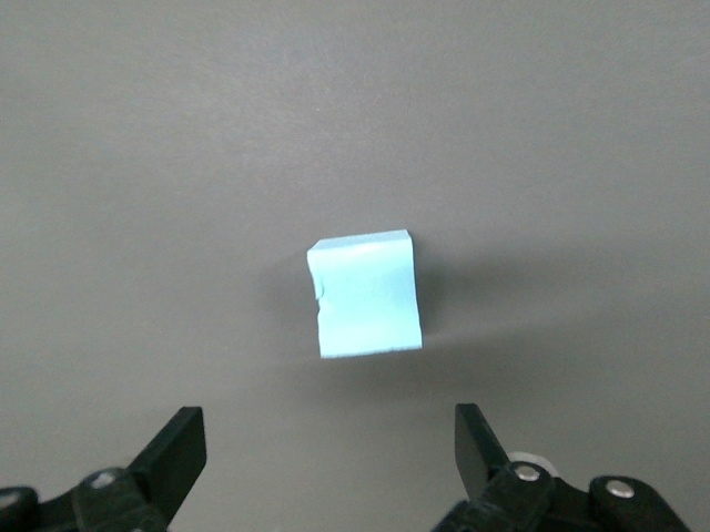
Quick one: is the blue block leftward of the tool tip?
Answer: No.
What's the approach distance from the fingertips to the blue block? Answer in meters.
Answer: Something like 0.070 m.
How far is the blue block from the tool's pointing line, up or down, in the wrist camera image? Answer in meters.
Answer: Go 0.056 m up.
